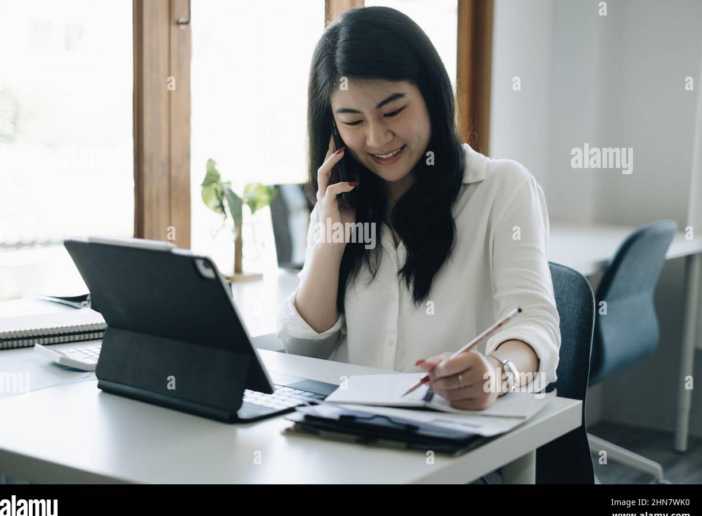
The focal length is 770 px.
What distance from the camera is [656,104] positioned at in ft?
9.96

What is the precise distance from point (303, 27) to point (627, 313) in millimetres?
1357

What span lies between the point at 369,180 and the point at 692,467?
6.15 ft

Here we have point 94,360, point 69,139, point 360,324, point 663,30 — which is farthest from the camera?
point 663,30

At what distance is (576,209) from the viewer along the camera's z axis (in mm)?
3243

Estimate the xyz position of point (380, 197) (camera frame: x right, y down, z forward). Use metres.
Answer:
(0.06, -0.12, 1.56)

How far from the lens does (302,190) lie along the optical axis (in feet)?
7.78

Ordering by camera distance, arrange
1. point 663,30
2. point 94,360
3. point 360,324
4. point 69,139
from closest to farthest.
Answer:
1. point 94,360
2. point 360,324
3. point 69,139
4. point 663,30

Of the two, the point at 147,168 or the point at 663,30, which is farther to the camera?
the point at 663,30

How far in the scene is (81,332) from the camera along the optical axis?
4.61ft

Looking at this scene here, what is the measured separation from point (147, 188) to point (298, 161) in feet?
2.16

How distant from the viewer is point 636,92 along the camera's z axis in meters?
3.09

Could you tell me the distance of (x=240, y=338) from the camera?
3.01 feet

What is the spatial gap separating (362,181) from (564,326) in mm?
488

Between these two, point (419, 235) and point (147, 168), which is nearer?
point (419, 235)

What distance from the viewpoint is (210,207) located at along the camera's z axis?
2.14 m

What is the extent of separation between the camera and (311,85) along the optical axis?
60.5 inches

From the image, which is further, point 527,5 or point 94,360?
point 527,5

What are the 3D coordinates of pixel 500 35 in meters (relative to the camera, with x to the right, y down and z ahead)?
(0.58, -0.86, 2.98)

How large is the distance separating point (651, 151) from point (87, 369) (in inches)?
99.4

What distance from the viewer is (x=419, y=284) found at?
141 cm

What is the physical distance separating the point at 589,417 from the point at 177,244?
1937mm

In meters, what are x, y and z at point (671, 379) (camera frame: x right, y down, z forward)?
(1.28, 0.48, 3.08)
